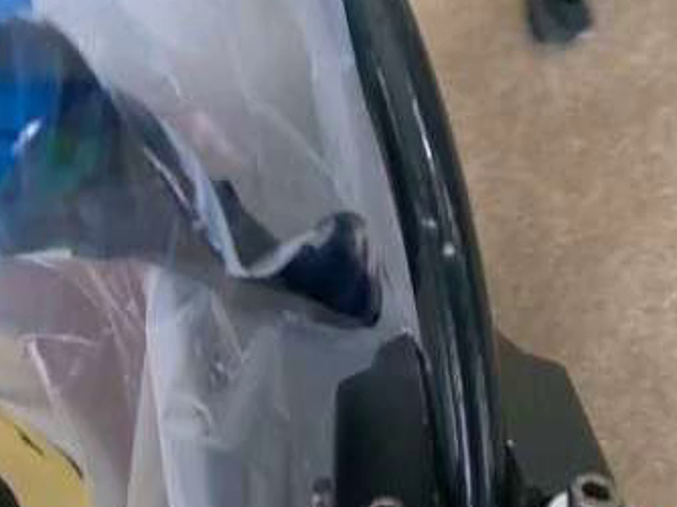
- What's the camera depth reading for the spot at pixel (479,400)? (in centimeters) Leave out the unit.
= 9.8
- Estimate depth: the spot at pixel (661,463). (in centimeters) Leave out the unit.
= 34.6
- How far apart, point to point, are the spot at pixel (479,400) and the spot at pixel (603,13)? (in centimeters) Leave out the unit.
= 34.8
